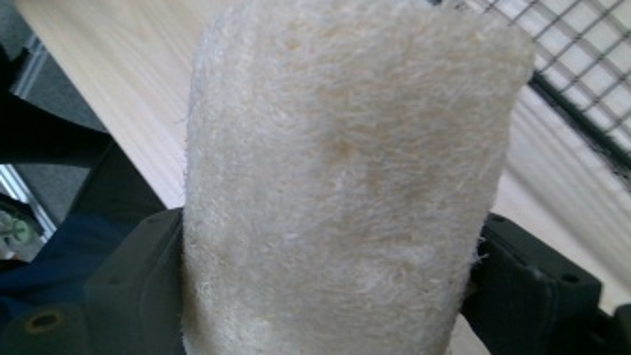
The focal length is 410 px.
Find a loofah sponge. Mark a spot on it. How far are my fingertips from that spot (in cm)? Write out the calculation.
Where the fingertips would meet: at (314, 240), depth: about 11.2 cm
Loofah sponge: at (357, 85), depth: about 5.6 cm
Forward = object depth - fingertip depth = 5.6 - 11.2 = -5.6 cm
Right of the fingertips: about 0.1 cm
Down from the fingertips: about -2.5 cm
Straight-line distance = sqrt(forward^2 + right^2 + down^2) = sqrt((-5.6)^2 + 0.1^2 + (-2.5)^2) = 6.1 cm
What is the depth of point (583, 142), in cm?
18.6
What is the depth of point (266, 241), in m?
0.067
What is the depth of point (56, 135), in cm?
47.9
